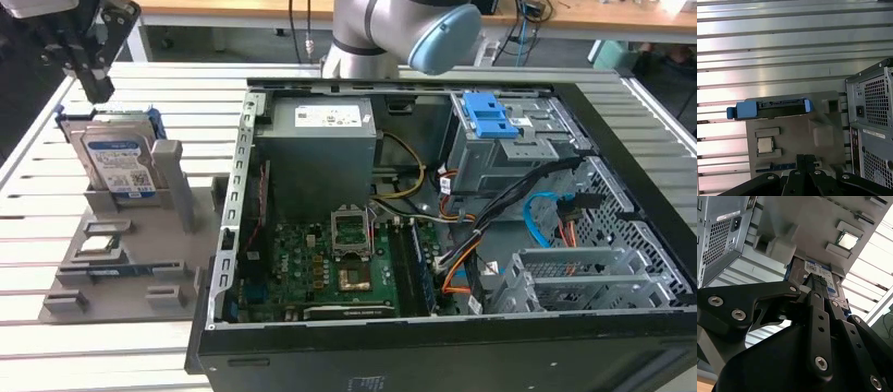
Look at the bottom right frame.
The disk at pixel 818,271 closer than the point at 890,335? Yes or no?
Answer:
Yes
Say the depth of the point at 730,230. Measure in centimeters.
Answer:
~29.1 cm
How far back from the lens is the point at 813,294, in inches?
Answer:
~4.9 in
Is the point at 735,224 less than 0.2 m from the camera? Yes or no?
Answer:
No
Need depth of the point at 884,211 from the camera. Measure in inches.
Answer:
~11.6 in
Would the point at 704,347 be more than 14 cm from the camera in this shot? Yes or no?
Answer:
No
